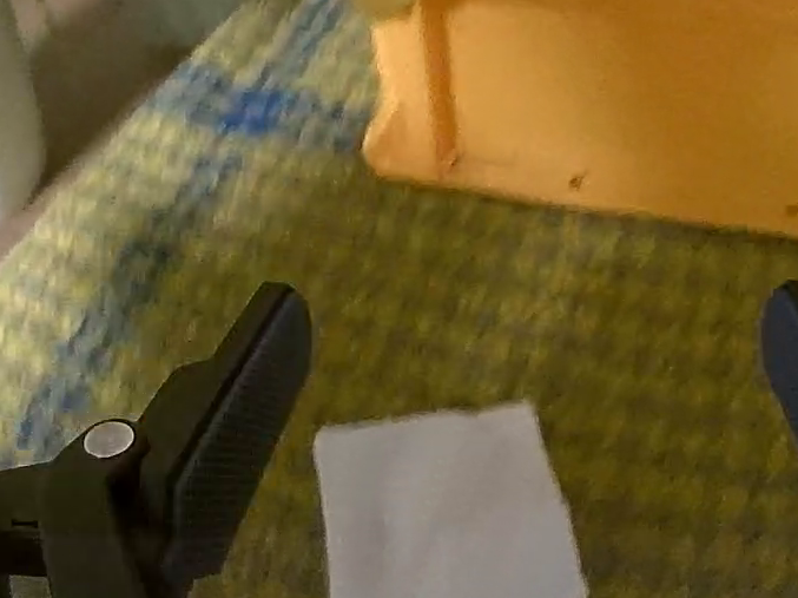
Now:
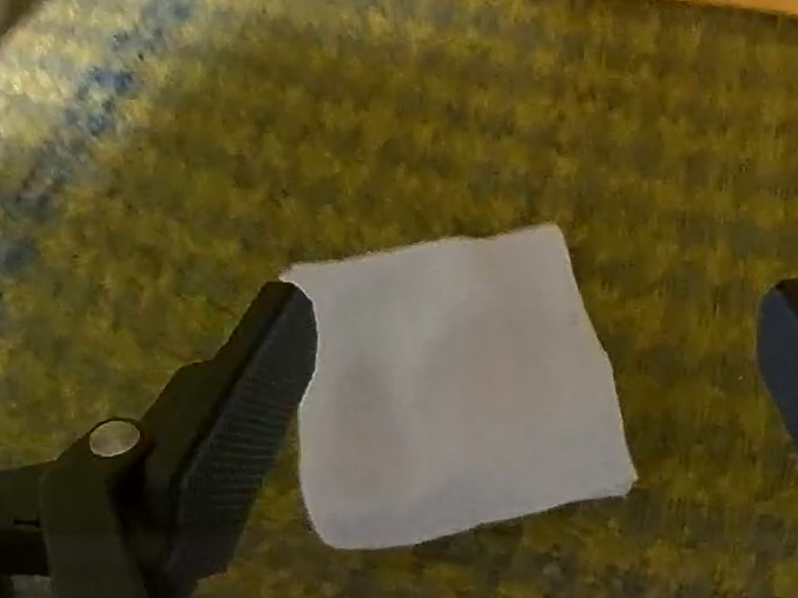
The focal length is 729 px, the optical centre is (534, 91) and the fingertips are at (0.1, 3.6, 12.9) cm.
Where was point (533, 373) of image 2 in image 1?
[509, 516]
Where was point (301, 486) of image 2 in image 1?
[329, 597]
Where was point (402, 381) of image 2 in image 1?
[407, 518]
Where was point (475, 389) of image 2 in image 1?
[465, 527]
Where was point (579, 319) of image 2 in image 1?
[546, 476]
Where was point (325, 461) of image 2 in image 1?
[348, 579]
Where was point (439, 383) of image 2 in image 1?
[436, 522]
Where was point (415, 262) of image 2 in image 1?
[416, 428]
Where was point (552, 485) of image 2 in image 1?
out of view
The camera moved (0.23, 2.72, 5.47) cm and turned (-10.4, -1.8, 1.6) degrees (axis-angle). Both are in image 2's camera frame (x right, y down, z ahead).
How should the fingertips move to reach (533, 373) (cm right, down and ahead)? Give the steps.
In image 1: (509, 516)
Lens distortion: too large to triangulate
Estimated depth: about 16.3 cm
Right of the camera: about 0.0 cm
Down from the camera: about 6.7 cm
From the fingertips = (right, down, depth) - fingertips = (0.0, 6.7, 16.3) - (0.1, 3.6, 12.9) = (-0.1, 3.1, 3.4) cm
Between the fingers? no
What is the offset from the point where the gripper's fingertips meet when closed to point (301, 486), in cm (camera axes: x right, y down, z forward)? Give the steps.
In image 1: (329, 597)
Lens distortion: too large to triangulate
Estimated depth: about 14.6 cm
Right of the camera: about -5.5 cm
Down from the camera: about 9.2 cm
From the fingertips = (right, down, depth) - fingertips = (-5.5, 9.2, 14.6) - (0.1, 3.6, 12.9) = (-5.6, 5.6, 1.7) cm
Between the fingers? no
